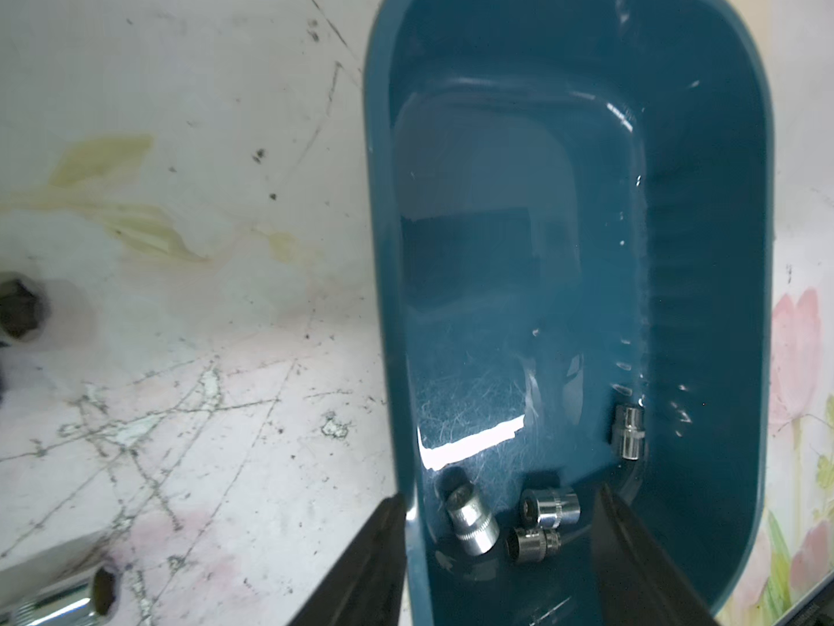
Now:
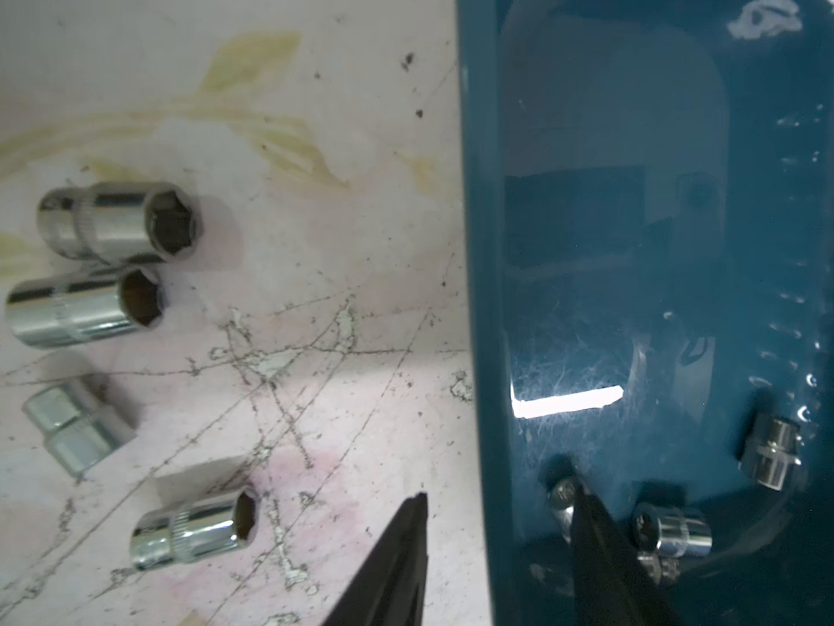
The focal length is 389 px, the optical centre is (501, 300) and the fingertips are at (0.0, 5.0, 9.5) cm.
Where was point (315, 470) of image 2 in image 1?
[184, 531]
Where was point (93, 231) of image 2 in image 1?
out of view
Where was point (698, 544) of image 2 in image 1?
[570, 513]
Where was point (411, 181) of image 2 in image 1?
[269, 252]
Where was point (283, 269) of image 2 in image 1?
[142, 340]
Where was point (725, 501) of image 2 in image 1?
[595, 476]
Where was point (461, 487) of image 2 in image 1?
[340, 520]
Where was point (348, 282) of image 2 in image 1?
[212, 345]
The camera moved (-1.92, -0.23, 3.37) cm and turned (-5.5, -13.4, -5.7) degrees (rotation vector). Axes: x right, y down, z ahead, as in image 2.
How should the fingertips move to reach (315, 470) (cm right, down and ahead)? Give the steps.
Same point in image 1: (184, 531)
Lens distortion: small
Corrected for the turn = (184, 531) rotated by (5.5, 13.4, 5.7) degrees = (308, 433)
Parallax in y = 433 - 470 = -37 px
Pixels from centre = 433 - 300 = 133 px
Depth = (focal length * move down - pixels from centre * move ahead) / parallax = (389 * (-0.23) - 133 * 3.37) / (-37) = (-89.47 - 448.21) / (-37) = -537.68 / (-37) = 14.5 cm
Right of the camera: about -6.9 cm
Down from the camera: about 5.9 cm
Offset = (right, down, depth) - fingertips = (-6.9, 5.9, 14.5) - (0.0, 5.0, 9.5) = (-6.9, 0.9, 5.0) cm
Would closing now pinch that exact spot? no
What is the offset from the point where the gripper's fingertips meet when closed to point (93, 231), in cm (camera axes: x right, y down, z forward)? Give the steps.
Same point in image 1: out of view, so can't triangulate
Estimated depth: about 9.4 cm
Right of the camera: about -9.9 cm
Down from the camera: about -1.5 cm
Offset = (right, down, depth) - fingertips = (-9.9, -1.5, 9.4) - (0.0, 5.0, 9.5) = (-9.9, -6.5, -0.1) cm
Would closing now pinch that exact spot? no
